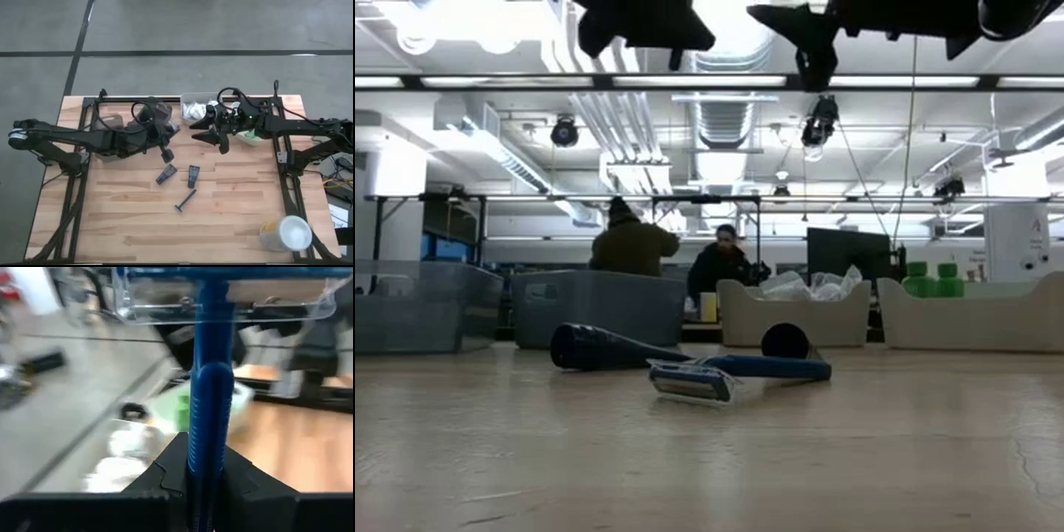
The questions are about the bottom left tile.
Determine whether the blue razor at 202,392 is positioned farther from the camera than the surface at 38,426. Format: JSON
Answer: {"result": false}
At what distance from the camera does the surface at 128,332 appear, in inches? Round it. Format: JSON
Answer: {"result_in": 148}
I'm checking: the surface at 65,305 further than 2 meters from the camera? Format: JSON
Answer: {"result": true}
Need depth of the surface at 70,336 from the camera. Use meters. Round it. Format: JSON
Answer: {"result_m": 3.98}
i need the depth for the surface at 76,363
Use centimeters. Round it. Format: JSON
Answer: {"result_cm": 307}
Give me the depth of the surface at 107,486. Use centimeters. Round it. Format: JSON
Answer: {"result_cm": 39}
